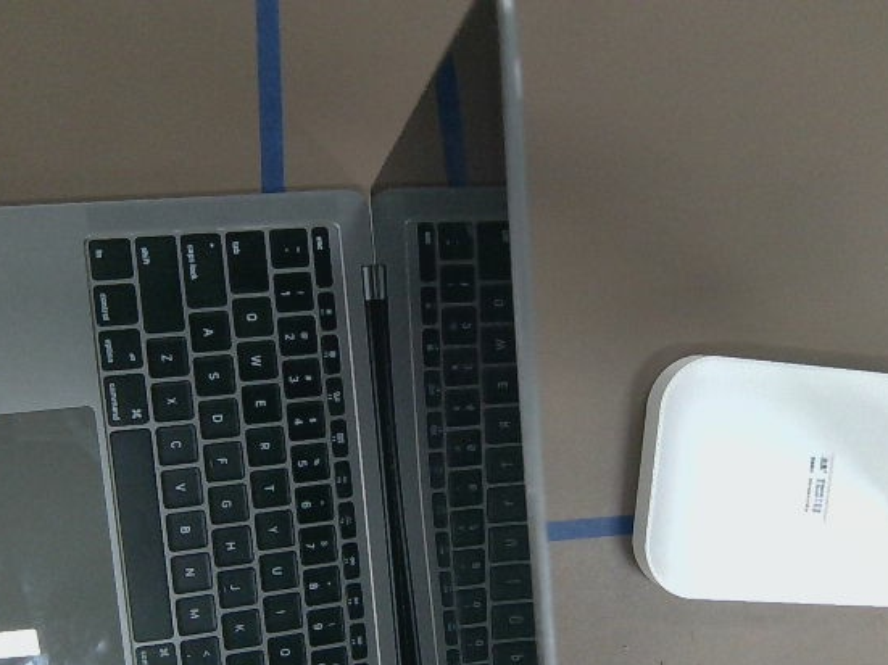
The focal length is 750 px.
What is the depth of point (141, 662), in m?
0.330
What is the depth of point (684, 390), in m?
0.361
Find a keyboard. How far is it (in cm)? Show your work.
Location: (218, 326)
Edges: (119, 514), (356, 489)
Apparent size = √((356 − 119)² + (514 − 489)²) = 238 px
Actual size ≈ 10.3 cm
Depth = focal length × actual size ÷ apparent size = 750 × 10.3 ÷ 238 = 32.5 cm
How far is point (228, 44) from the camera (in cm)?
32.8
